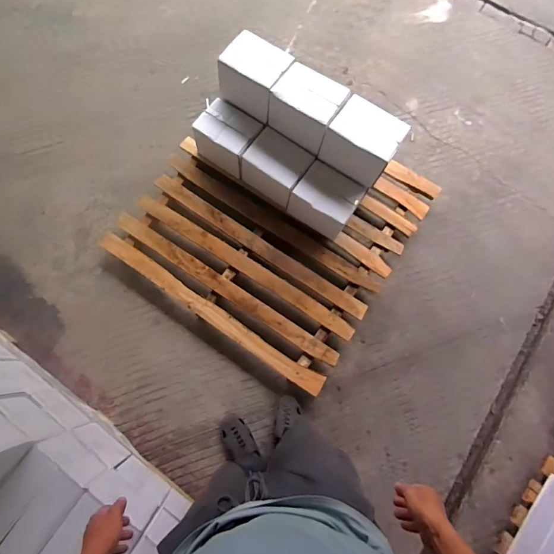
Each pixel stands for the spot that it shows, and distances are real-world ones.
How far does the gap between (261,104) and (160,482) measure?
1363 millimetres

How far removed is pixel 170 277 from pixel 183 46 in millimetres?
1189

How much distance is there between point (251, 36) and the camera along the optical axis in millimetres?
1305

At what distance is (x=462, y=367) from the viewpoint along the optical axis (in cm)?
153.6

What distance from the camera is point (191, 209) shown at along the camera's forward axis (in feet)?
4.963

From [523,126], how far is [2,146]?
8.144ft

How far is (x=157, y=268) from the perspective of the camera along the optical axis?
144.2 cm

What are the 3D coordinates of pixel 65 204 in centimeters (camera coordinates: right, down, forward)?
(-93.3, -31.7, 157.0)

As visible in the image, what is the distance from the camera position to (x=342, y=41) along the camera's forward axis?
1.885m

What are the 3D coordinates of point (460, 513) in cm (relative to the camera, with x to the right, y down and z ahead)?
(68.6, 88.5, 147.0)

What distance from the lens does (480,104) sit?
188.8 cm

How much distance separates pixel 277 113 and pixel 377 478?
1.393m

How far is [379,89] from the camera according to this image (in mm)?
1849

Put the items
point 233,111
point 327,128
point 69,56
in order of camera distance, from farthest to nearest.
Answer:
point 69,56 → point 233,111 → point 327,128

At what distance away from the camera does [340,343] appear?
4.891 ft

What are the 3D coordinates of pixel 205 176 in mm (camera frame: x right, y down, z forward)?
(-304, -425, 1545)

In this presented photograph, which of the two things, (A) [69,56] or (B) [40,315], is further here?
(A) [69,56]

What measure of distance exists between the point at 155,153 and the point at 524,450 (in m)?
1.954

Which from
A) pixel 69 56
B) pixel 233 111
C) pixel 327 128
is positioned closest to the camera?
pixel 327 128

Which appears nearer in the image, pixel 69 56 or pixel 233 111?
pixel 233 111

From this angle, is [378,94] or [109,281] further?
[378,94]

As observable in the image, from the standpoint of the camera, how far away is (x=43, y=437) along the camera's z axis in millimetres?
970

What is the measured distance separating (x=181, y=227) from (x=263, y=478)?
3.582ft
